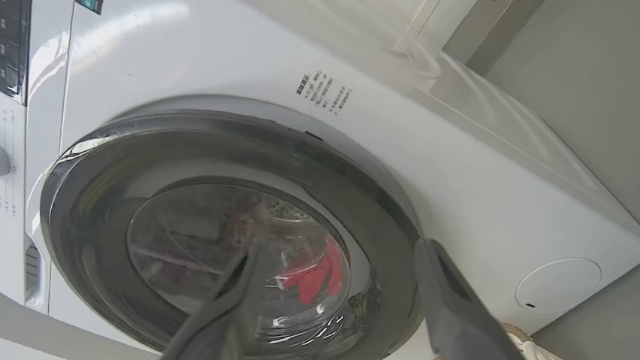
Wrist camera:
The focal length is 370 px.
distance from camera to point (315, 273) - 52.1 centimeters
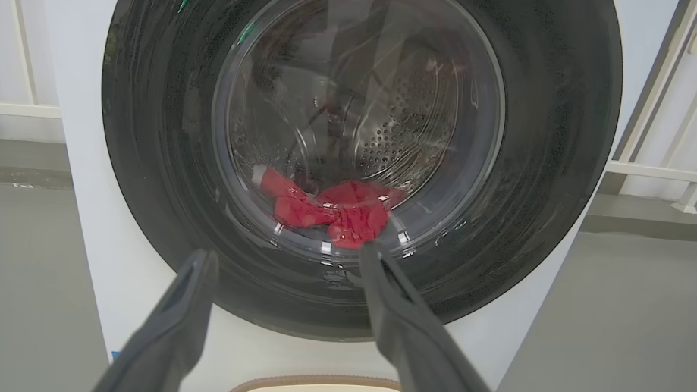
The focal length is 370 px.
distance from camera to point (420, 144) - 43.0 centimeters
